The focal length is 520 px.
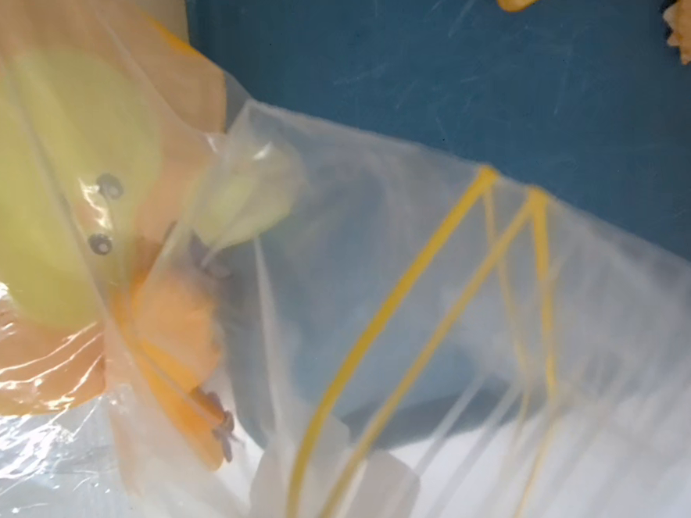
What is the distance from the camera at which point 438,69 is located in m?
0.172

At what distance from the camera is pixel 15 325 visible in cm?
15.9

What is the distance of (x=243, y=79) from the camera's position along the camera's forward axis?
0.157 metres

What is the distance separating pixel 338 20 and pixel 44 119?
0.087 m

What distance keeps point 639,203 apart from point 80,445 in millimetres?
229

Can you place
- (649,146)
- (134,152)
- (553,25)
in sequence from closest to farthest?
1. (134,152)
2. (553,25)
3. (649,146)

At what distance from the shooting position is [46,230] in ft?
0.489

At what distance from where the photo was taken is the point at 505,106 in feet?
0.601

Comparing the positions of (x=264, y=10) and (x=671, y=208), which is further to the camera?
(x=671, y=208)

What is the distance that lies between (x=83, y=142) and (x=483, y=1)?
12.9cm

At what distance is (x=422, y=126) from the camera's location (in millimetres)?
177

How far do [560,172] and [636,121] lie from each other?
3.4cm

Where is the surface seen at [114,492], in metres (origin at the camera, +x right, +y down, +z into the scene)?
(-0.087, 0.082, 0.192)

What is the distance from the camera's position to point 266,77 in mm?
159

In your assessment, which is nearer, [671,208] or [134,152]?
[134,152]

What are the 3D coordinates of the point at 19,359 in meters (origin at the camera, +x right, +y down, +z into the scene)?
(-0.104, 0.030, 0.163)

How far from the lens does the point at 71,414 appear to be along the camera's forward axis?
178 mm
